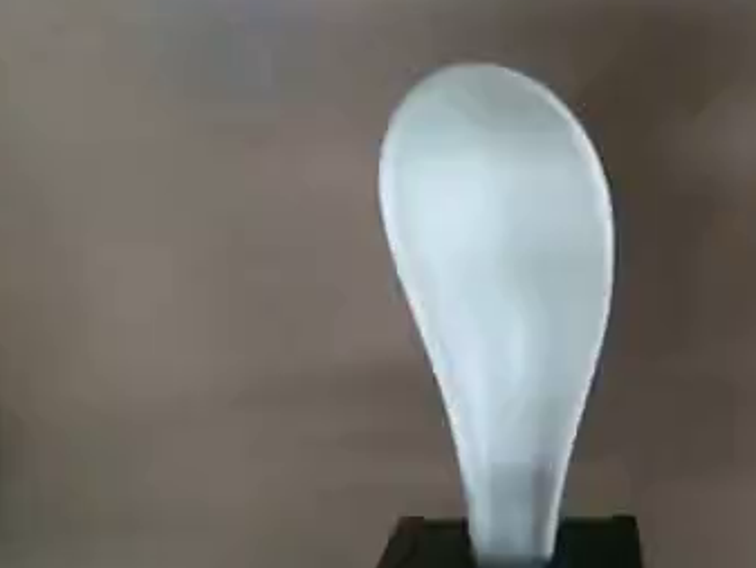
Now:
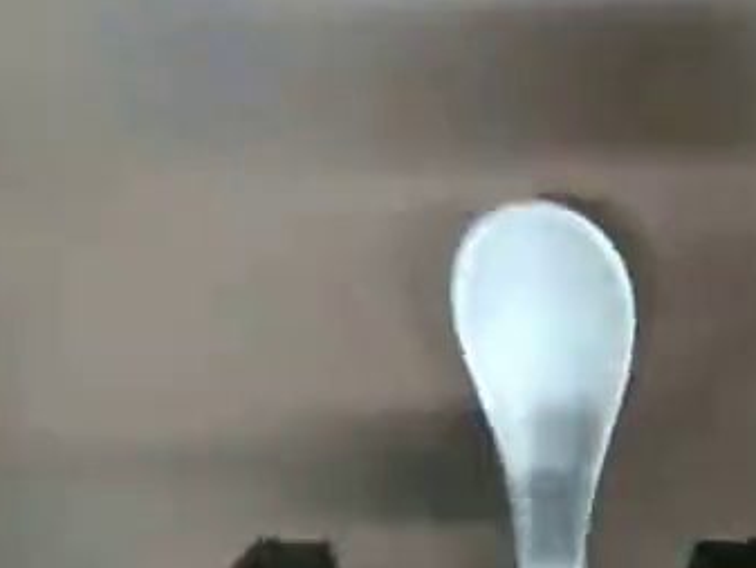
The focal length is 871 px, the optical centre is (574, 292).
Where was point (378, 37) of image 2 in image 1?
[391, 11]
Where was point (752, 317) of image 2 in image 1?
[752, 239]
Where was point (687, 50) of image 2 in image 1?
out of view
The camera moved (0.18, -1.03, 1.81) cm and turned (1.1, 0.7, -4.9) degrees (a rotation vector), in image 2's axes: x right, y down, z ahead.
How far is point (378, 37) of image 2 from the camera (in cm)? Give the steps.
Same point in image 1: (391, 11)
Lens distortion: small
Without the rotation = (391, 11) rotated by (-1.1, -0.7, 4.9) degrees = (405, 14)
Disparity in x = 405 − 378 = 27 px
Pixels from centre = 405 − 574 = -169 px
Depth = (focal length × move right − pixels from centre × move ahead) / disparity = (871 × 0.18 − (-169) × 1.81) / 27 = (156.78 − (-305.89)) / 27 = 462.67 / 27 = 17.1 cm
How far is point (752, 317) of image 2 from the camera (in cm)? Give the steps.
Same point in image 1: (752, 239)
Lens distortion: small
Without the rotation = (752, 239) rotated by (-1.1, -0.7, 4.9) degrees = (744, 271)
Disparity in y = 271 − 317 = -46 px
Pixels from centre = 271 − 292 = -21 px
Depth = (focal length × move down − pixels from centre × move ahead) / disparity = (871 × (-1.03) − (-21) × 1.81) / (-46) = (-897.13 − (-38.01)) / (-46) = -859.12 / (-46) = 18.7 cm
